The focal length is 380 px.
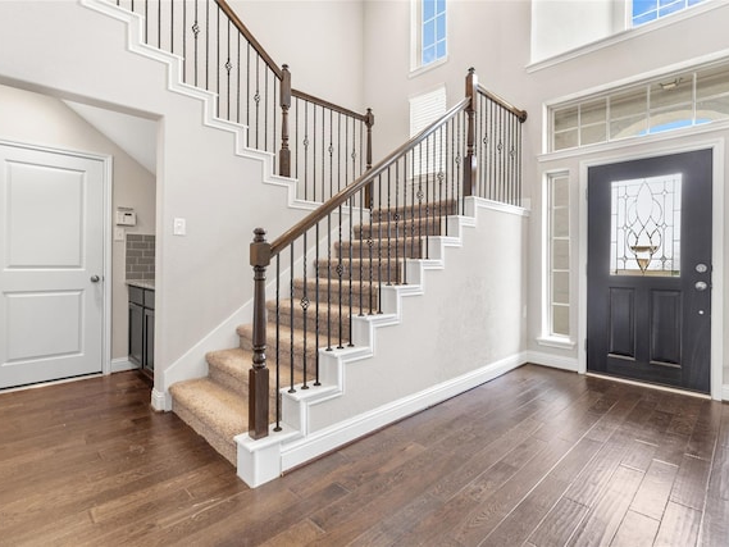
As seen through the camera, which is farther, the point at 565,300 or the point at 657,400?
the point at 565,300

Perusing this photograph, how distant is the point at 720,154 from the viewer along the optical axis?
2875 mm

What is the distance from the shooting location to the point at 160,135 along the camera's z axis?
9.00 feet

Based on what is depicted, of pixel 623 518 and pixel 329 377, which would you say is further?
pixel 329 377

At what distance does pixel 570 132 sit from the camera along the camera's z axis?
3.80m

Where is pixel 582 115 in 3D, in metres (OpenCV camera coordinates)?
(2.17, -1.56, 3.71)

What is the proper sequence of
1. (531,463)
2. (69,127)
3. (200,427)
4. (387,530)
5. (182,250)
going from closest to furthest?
(387,530)
(531,463)
(200,427)
(182,250)
(69,127)

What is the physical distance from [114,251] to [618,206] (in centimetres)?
485

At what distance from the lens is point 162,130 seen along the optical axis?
273 cm

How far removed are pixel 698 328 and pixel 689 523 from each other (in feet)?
6.70

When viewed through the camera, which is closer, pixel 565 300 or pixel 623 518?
pixel 623 518

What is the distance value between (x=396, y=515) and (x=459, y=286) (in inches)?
72.2

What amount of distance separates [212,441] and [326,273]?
5.63 ft

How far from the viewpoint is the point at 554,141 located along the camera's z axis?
3.88 m

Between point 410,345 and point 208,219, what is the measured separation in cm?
182

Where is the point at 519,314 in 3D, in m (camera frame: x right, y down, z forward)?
(1.60, 0.42, 3.87)

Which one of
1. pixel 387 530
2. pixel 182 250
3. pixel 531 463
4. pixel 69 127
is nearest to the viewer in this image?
pixel 387 530

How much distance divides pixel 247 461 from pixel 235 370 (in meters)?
0.83

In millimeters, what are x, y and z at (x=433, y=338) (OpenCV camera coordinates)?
(526, 495, 2854)

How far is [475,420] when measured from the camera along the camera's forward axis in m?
2.58

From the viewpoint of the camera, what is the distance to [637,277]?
3291mm

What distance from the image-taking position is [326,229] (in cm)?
391

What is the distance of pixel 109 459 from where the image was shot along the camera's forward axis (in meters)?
2.12
